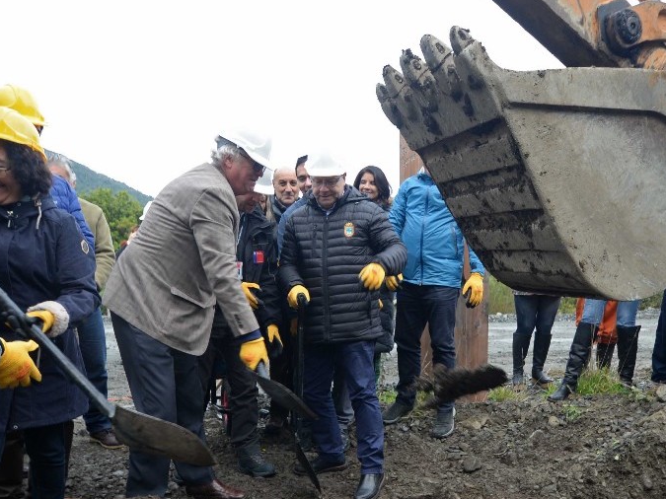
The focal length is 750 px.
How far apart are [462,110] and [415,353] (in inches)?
96.8

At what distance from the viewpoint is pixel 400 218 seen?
16.1 feet

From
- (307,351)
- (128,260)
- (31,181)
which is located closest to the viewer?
(31,181)

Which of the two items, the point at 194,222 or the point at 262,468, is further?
the point at 262,468

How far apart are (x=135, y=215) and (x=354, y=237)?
11698mm

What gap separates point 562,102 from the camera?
7.93 feet

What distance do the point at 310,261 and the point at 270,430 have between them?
1.28 metres

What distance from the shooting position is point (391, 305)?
498 centimetres

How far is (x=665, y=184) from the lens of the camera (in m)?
2.62

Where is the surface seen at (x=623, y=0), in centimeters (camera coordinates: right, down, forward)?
(107, -92, 272)

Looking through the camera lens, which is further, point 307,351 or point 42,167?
point 307,351

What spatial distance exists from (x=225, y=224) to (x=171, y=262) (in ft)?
1.02

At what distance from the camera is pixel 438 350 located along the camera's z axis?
15.1 ft

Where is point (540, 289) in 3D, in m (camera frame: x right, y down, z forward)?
(0.78, 0.15, 2.77)

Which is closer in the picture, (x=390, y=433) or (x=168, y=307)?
(x=168, y=307)

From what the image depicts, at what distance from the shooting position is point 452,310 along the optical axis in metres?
4.64

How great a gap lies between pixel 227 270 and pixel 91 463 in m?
1.67

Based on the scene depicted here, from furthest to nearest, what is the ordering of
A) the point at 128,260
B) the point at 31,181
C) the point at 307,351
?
1. the point at 307,351
2. the point at 128,260
3. the point at 31,181

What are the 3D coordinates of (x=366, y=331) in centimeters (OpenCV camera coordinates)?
(18, 44, 398)

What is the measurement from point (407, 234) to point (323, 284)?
36.2 inches

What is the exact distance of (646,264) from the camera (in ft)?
8.49

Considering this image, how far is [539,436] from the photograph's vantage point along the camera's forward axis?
14.3 ft

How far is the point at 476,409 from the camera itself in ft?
16.2
